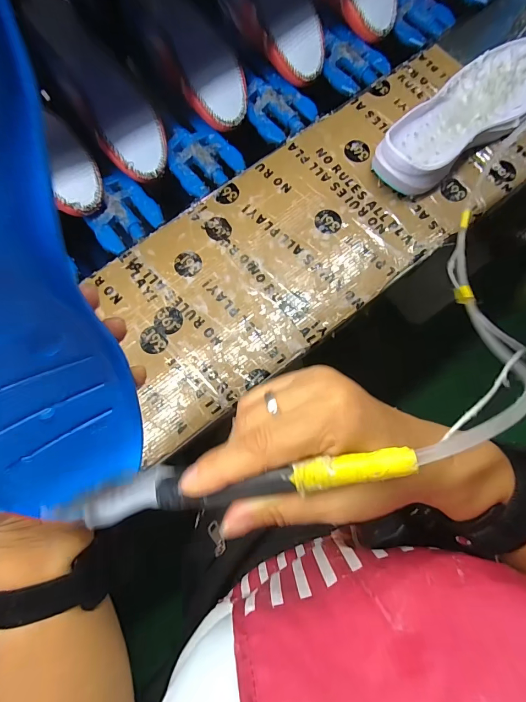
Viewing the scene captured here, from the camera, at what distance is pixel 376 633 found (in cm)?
17.4

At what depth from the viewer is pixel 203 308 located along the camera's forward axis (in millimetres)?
440

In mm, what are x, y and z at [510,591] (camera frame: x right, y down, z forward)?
(120, 116, 177)

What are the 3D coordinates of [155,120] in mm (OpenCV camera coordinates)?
(-150, -320, 509)

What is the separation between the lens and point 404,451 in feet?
0.481

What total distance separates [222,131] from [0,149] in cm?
48.2

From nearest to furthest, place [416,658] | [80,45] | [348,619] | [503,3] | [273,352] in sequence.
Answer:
[416,658] < [348,619] < [273,352] < [80,45] < [503,3]

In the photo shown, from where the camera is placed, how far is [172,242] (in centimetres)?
46.1

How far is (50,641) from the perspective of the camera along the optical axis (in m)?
0.219

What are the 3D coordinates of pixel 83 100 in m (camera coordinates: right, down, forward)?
(-0.240, -0.335, 0.490)

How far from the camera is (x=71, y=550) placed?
0.236 meters

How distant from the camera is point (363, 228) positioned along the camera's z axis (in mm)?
461

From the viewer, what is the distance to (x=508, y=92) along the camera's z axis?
481mm

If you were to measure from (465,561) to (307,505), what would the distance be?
0.355ft

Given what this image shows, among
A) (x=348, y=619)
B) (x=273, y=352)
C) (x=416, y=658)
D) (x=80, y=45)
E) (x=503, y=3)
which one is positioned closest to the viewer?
(x=416, y=658)

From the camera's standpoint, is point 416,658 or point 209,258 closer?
point 416,658

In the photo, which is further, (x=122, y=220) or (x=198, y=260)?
(x=122, y=220)

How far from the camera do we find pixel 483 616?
168mm

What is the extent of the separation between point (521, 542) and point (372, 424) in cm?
13.2

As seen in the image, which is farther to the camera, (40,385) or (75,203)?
(75,203)

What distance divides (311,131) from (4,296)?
0.466 m

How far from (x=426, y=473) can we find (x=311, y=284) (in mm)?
308

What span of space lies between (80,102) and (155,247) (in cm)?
23.5
